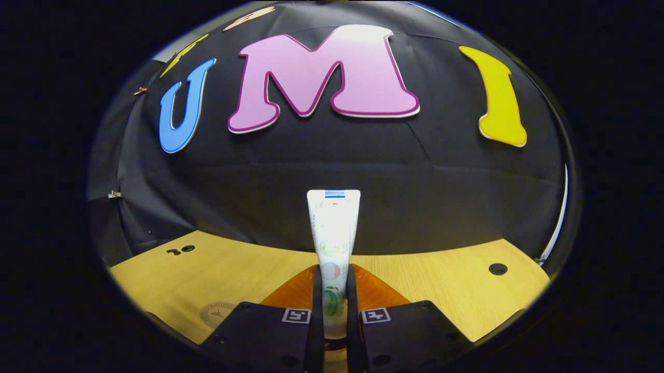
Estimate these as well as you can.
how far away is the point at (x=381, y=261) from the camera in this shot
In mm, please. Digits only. 339
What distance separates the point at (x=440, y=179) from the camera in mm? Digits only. 267
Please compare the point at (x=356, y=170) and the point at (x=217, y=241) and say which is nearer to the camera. point at (x=356, y=170)
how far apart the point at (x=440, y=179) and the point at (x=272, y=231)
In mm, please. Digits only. 402
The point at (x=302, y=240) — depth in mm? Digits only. 382
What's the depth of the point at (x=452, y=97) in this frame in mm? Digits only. 204
